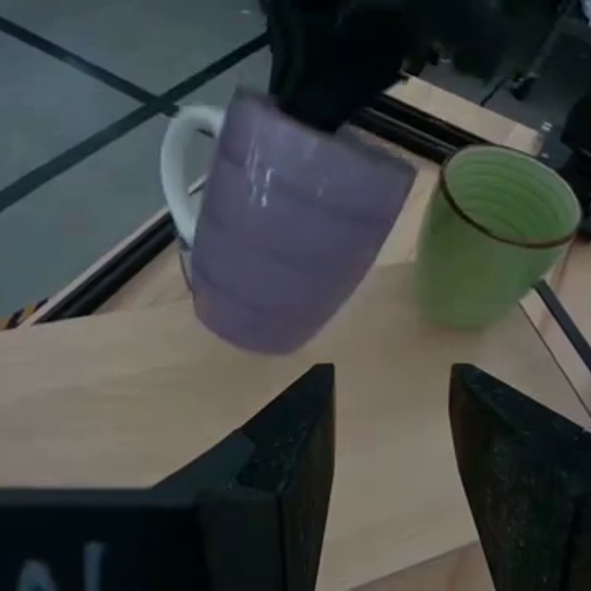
Question: Would a small pan to the right move the green mug closer to the edge of the picture?
Answer: no

Question: If the green mug switched sides relative to the gripper, would it end up on the camera's left?
Answer: yes

Question: Panning which way, left or right, would be a mistake if you want the wooden board at (77,403) centred in the shot?
Answer: right

